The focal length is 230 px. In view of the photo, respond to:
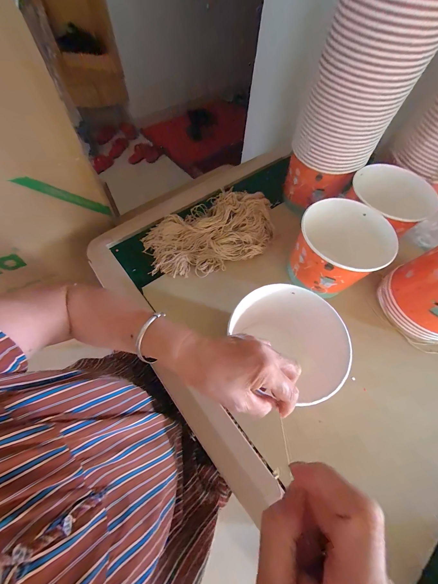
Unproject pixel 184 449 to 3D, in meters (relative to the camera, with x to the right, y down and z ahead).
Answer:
(-0.071, 0.326, 0.477)

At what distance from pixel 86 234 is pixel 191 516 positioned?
24.41 inches

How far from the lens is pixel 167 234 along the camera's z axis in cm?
50.7

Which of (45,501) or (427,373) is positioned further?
(427,373)

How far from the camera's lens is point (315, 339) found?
0.41 m

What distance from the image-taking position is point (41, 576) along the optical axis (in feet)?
0.54

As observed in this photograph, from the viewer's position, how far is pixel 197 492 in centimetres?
43.4

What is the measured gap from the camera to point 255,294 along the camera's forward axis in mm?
344

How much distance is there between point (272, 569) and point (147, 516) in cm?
22.6

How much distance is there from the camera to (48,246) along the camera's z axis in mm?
544

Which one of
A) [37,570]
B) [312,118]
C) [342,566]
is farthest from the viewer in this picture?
[312,118]

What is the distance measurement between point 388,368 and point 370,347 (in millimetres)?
45

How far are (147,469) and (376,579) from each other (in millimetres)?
299

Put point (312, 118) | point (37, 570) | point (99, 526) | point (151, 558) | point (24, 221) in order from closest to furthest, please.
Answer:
point (37, 570)
point (99, 526)
point (151, 558)
point (312, 118)
point (24, 221)

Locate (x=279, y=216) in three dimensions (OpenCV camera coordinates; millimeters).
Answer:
(176, -220, 669)

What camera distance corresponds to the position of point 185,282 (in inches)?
19.49

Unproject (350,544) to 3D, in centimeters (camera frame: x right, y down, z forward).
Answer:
(6.2, 11.8, 10.8)

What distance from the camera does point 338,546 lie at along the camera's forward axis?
111 millimetres

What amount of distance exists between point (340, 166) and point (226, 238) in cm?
27.0

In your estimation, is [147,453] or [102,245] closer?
[147,453]

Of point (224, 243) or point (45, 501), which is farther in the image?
point (224, 243)

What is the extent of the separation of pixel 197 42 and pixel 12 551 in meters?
0.53

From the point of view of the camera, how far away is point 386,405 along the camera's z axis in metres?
0.39
